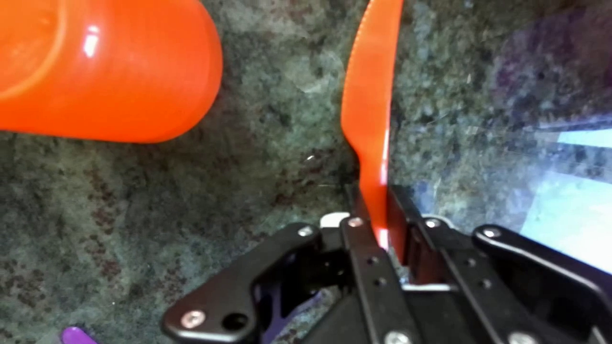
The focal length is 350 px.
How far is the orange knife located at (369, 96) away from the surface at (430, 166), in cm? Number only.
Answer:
4.8
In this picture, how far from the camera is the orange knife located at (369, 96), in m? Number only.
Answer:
0.155
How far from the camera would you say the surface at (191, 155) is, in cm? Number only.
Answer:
16.9
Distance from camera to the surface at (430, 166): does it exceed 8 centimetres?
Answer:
Yes
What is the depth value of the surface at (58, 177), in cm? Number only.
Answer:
17.0
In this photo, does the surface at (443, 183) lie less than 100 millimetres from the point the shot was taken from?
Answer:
No
